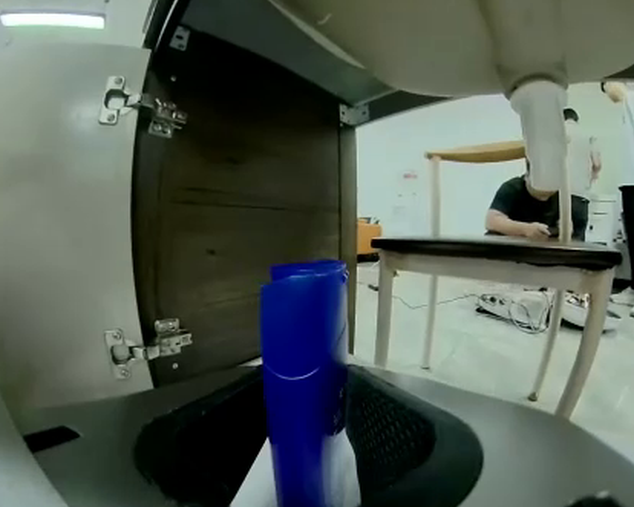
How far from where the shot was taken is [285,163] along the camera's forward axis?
1.229 feet

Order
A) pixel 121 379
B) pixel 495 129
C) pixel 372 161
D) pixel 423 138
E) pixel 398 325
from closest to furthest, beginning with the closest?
pixel 121 379 < pixel 398 325 < pixel 495 129 < pixel 423 138 < pixel 372 161

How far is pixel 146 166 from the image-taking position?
22.2cm

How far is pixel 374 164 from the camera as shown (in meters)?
3.072

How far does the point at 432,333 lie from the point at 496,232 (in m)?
0.888

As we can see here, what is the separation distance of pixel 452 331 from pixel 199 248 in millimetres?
976

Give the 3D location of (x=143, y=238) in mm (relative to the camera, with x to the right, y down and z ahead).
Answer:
(-200, -18, 228)

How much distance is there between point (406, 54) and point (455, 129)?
2825mm

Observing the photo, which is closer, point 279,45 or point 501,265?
point 501,265

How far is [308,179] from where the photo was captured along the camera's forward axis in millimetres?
416

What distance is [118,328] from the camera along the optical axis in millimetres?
197

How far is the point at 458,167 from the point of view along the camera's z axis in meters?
2.293

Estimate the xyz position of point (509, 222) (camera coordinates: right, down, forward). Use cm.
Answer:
(103.1, -16.5, 103.0)

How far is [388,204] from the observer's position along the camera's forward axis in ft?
9.779

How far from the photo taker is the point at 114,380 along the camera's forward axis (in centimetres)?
18.9

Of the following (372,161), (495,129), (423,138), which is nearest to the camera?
(495,129)

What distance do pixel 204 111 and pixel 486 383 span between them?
87.2cm

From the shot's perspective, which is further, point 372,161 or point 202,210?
point 372,161

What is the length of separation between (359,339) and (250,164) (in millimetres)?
781

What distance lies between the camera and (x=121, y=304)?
20.0cm

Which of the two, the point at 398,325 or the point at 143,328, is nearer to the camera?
the point at 143,328

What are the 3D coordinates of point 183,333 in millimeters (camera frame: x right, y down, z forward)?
(-174, 104, 265)

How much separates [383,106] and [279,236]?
1.179 ft
